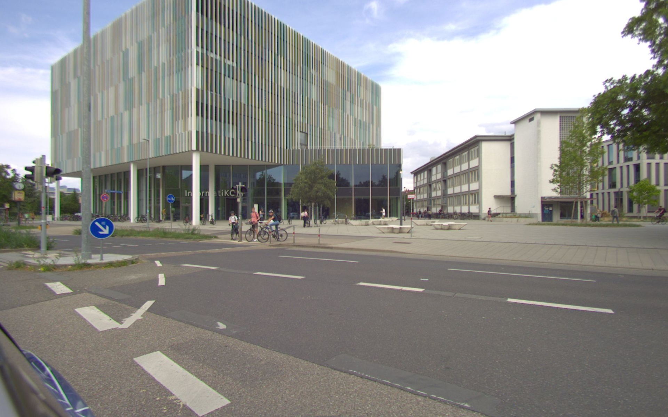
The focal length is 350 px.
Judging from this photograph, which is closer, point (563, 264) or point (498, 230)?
point (563, 264)

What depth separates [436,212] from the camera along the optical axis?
6848cm

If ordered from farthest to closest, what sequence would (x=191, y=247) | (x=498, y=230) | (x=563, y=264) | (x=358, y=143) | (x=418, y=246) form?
(x=358, y=143) → (x=498, y=230) → (x=191, y=247) → (x=418, y=246) → (x=563, y=264)

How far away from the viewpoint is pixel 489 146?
156ft

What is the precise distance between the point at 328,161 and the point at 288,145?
641cm

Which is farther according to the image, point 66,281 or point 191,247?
point 191,247

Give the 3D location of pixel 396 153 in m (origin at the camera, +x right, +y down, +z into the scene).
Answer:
(9.67, -7.40, 49.35)

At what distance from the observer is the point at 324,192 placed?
97.0 ft

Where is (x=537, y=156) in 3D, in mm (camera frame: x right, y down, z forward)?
(24346, -5815, 40478)

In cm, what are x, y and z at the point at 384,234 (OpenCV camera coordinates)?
(338, 162, 2102)

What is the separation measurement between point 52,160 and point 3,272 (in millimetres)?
69467

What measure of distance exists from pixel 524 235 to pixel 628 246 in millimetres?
5378

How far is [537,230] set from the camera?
2141cm

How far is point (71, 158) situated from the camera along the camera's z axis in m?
57.9

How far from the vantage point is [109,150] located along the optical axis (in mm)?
49910

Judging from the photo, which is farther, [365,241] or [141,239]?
[141,239]

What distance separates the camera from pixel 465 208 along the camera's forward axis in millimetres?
52813

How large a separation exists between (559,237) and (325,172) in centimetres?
1843

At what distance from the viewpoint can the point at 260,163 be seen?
47.8 meters

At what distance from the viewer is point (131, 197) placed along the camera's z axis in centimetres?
4691

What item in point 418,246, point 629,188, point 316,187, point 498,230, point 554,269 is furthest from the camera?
point 629,188

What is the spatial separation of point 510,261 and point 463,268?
8.46 ft

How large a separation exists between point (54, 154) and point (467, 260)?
75551 millimetres
